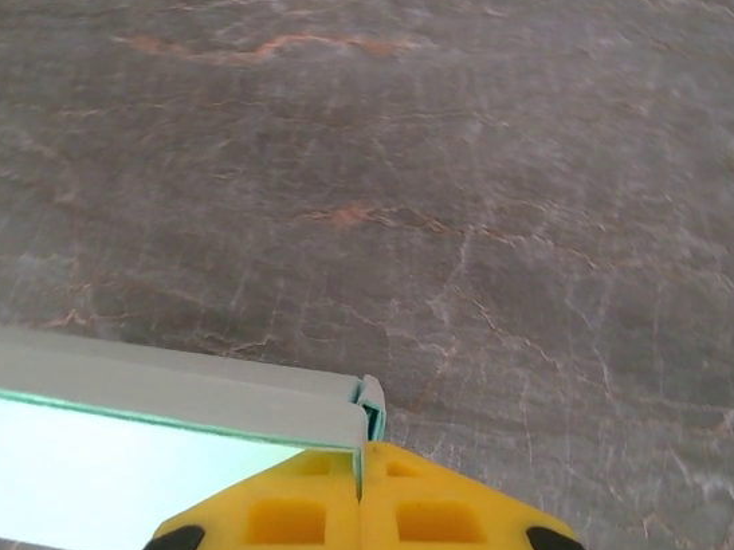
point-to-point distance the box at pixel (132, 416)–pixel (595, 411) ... 206 mm
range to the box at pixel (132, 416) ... 95 mm
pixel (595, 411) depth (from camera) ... 236 mm
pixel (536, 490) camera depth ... 231 mm
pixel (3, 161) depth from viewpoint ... 297 mm
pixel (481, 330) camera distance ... 249 mm
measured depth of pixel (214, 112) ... 291 mm
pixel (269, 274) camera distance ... 266 mm
